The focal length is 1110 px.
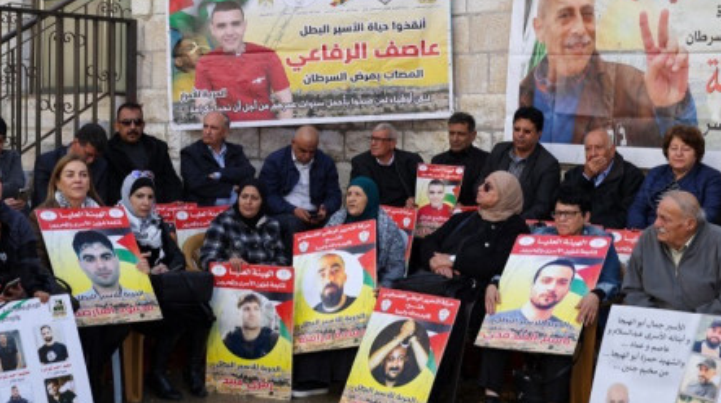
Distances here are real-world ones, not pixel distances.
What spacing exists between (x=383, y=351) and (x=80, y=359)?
1.80 meters

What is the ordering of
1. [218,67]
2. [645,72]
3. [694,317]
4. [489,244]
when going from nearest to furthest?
[694,317], [489,244], [645,72], [218,67]

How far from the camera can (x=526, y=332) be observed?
6379 mm

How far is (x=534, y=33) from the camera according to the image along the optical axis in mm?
8904

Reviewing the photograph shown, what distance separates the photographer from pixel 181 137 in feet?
35.0

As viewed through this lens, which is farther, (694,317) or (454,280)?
(454,280)

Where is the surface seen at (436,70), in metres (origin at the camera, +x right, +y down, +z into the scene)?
(0.64, -1.10, 9.42)

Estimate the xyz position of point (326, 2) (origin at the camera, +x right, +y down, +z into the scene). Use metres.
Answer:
(-0.30, -1.74, 9.73)

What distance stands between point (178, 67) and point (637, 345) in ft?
18.9

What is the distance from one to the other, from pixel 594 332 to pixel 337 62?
4.18 m

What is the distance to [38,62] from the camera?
35.4 ft

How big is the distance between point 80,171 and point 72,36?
4.77m

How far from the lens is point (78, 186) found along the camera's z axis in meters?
6.94

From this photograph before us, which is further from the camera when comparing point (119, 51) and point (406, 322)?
point (119, 51)

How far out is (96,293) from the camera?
6653 millimetres

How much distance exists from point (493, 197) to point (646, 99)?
6.39 feet

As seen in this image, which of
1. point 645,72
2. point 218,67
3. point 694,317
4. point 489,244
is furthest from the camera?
point 218,67

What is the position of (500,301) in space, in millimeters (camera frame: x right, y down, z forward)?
(825, 590, 6557)

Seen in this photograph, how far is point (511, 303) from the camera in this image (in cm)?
651

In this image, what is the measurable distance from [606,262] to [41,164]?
4228 mm

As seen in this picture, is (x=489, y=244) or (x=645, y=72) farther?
(x=645, y=72)

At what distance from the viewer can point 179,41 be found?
1035 cm

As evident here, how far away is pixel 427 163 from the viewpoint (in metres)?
9.52
